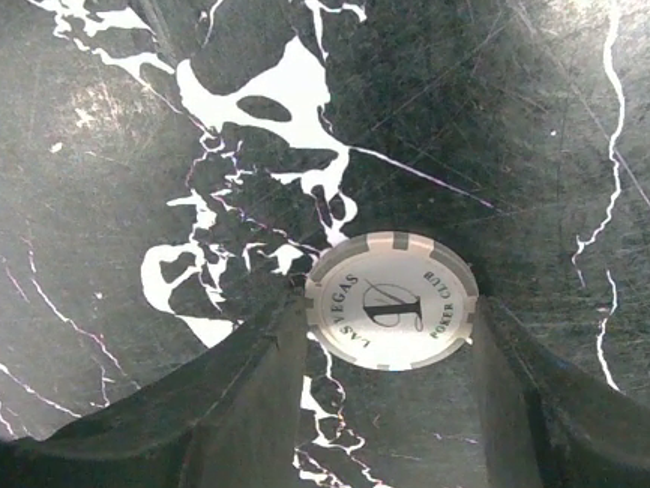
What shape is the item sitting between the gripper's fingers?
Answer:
Round and flat, like a disc
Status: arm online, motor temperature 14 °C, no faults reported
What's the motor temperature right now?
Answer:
14 °C
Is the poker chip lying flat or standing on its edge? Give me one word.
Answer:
Flat
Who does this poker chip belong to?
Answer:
I can't tell from the photo
What depth does the camera see the white poker chip at (392, 302) at (centimetres)?
Answer:
14.4
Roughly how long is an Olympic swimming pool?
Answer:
50 metres
